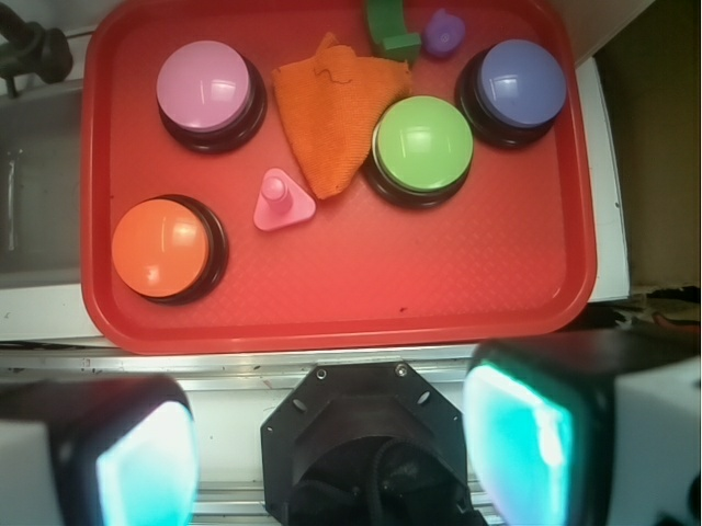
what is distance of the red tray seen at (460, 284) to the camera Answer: 11.5 inches
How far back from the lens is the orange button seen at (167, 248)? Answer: 10.1 inches
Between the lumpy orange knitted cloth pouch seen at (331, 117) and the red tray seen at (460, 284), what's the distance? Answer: 6.4 inches
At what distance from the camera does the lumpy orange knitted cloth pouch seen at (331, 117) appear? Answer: 9.9 inches
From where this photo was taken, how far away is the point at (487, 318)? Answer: 11.3 inches
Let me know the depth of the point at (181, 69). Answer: 10.2 inches
